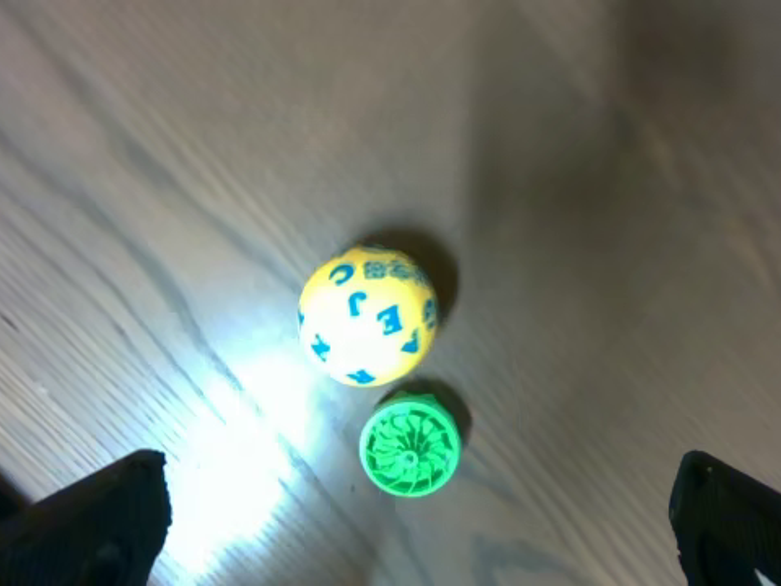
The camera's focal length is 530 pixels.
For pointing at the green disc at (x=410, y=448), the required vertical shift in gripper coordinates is down.
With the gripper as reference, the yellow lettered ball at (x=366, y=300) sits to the left.
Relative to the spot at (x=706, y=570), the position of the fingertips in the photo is higher.
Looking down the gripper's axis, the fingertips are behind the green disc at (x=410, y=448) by 5 in.
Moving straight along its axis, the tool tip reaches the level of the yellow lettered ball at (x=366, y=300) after 5 in.
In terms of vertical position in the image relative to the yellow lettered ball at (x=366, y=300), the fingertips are further down.
